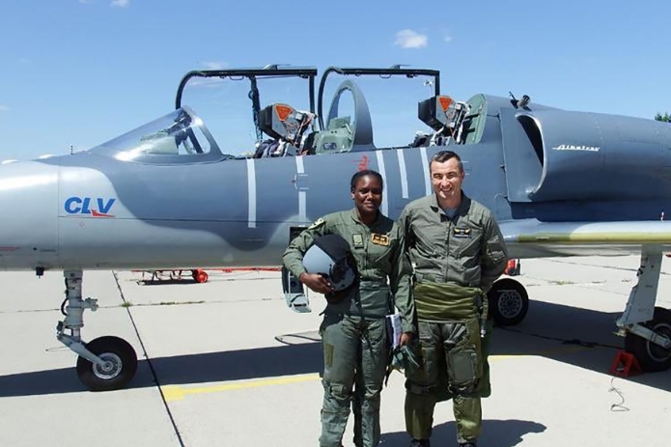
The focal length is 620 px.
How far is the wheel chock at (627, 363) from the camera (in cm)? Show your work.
Edge pixels: (609, 370), (641, 370)
Real size ≈ 30.4 cm
Apparent size = 641 − 609 = 32 px
Depth = focal length × real size ÷ apparent size = 620 × 30.4 ÷ 32 = 589.0 cm
